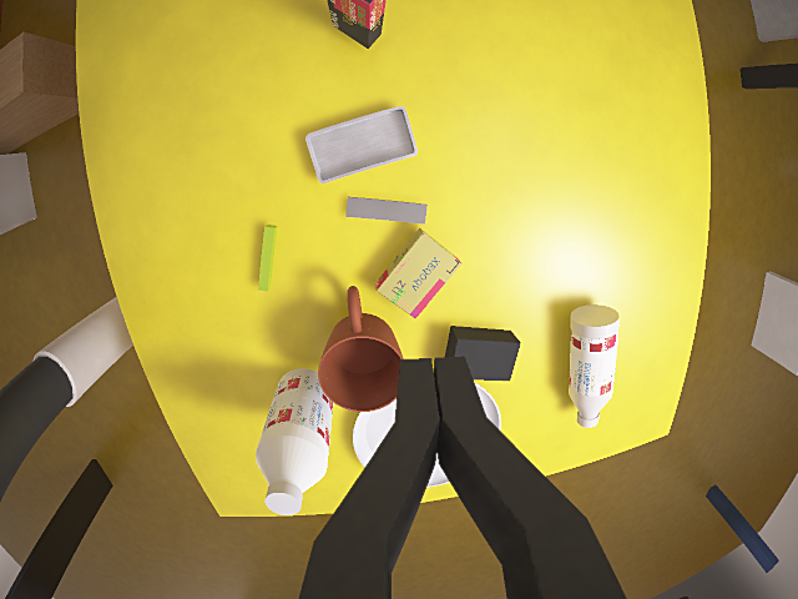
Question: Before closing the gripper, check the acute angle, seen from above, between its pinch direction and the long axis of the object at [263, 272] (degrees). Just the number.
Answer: 77

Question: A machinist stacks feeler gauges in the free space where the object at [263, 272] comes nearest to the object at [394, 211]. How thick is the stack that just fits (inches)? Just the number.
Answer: 3

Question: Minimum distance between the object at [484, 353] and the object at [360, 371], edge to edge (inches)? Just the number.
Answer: 2

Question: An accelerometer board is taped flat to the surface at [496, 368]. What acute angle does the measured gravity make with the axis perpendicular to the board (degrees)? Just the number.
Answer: 0

